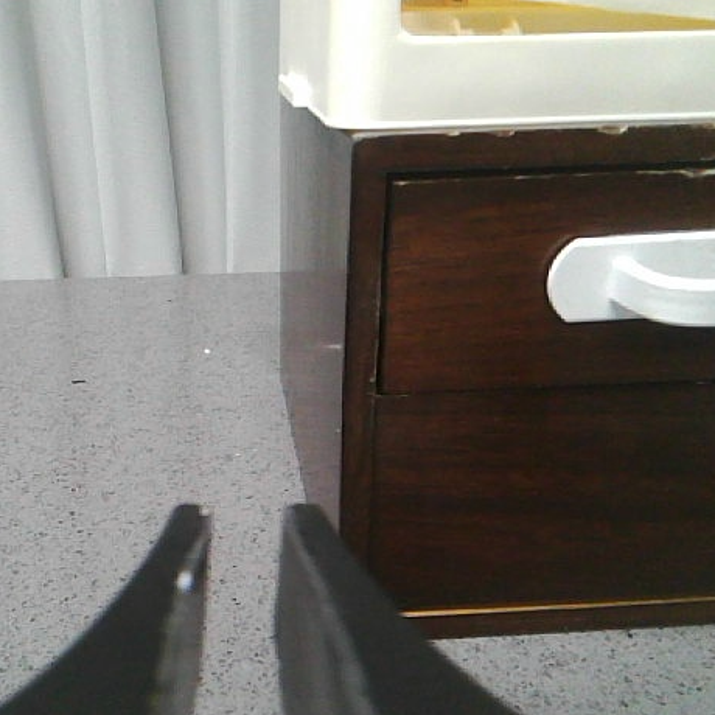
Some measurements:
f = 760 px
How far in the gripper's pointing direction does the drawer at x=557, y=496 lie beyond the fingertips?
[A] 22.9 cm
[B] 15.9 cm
B
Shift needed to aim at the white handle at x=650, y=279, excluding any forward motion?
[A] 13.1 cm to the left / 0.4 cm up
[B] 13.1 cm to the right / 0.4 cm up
B
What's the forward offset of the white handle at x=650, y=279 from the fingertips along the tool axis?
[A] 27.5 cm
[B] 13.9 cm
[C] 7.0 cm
B
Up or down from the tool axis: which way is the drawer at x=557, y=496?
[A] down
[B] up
A
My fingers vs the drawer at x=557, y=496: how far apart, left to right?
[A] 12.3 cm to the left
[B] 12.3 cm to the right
B
